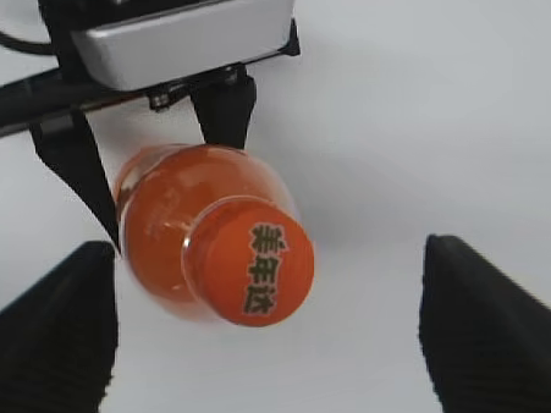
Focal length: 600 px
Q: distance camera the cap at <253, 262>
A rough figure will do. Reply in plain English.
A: Looks like 14 cm.
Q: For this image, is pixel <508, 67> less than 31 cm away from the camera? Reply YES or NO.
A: NO
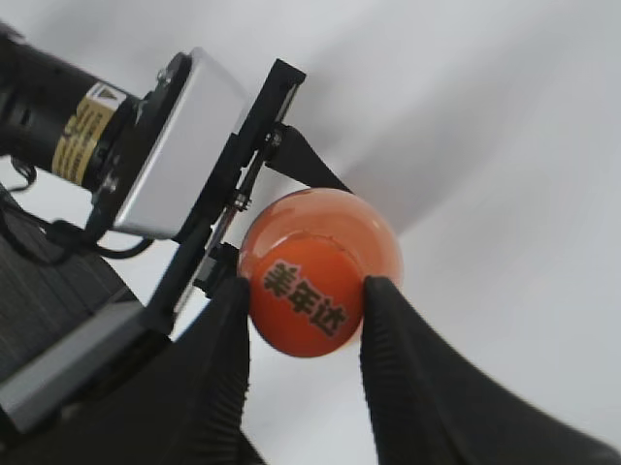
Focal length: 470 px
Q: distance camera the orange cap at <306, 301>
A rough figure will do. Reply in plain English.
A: Looks like 11 cm.
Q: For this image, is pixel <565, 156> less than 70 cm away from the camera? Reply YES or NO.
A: YES
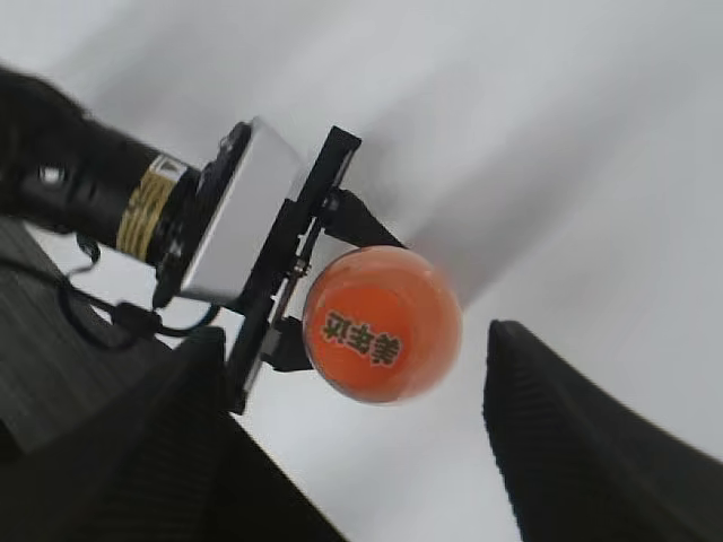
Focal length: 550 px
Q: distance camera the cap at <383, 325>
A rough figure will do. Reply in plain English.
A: Looks like 15 cm.
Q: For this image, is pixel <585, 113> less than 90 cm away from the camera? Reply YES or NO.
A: YES
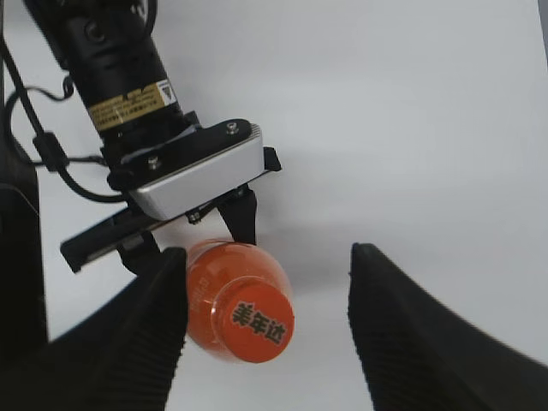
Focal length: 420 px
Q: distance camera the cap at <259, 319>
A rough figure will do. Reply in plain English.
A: Looks like 16 cm.
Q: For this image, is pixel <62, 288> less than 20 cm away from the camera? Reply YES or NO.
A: NO
